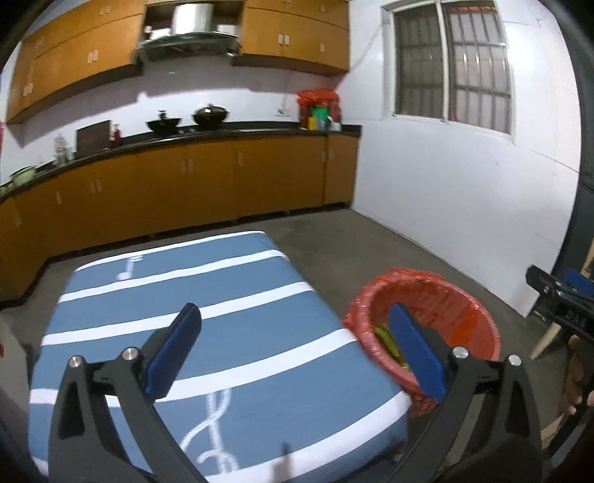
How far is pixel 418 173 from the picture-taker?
4.894 ft

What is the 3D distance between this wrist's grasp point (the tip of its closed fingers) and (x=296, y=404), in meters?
0.163

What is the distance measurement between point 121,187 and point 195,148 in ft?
2.094

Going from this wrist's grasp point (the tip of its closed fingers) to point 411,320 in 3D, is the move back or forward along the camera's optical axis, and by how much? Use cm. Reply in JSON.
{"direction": "back", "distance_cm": 3.8}

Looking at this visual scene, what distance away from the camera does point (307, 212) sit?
7.095ft

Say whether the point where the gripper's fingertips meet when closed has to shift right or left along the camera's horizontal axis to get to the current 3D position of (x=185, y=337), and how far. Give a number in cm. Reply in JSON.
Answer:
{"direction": "left", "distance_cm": 5.0}

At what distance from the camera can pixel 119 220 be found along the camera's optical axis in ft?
4.438

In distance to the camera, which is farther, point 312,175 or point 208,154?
point 312,175

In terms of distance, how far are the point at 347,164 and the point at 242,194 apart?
102.5 centimetres

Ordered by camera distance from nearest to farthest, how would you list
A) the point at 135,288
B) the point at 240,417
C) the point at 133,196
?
1. the point at 240,417
2. the point at 135,288
3. the point at 133,196

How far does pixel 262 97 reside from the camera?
1927mm

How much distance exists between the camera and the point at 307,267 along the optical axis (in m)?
1.352

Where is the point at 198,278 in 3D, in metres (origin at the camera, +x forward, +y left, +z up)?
(0.407, 0.187, -0.069)

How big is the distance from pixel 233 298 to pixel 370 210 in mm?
1941

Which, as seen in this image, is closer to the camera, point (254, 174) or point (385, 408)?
point (385, 408)

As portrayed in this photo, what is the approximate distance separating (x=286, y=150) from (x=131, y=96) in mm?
1597

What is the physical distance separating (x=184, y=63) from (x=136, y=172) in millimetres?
1174

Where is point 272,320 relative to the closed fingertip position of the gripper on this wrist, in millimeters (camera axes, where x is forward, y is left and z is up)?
(196, 35, -81)

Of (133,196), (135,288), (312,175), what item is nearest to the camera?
(135,288)

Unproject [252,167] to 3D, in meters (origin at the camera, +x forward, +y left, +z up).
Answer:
(1.689, 0.337, 0.588)

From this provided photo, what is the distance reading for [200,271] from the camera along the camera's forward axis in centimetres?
43.0

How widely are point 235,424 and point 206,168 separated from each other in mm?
1652

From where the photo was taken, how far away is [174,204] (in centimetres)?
152.8

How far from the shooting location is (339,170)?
80.48 inches

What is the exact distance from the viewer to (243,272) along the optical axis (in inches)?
17.04

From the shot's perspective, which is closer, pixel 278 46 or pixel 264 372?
pixel 264 372

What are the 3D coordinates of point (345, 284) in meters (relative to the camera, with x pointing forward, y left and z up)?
(1.215, -0.271, -0.227)
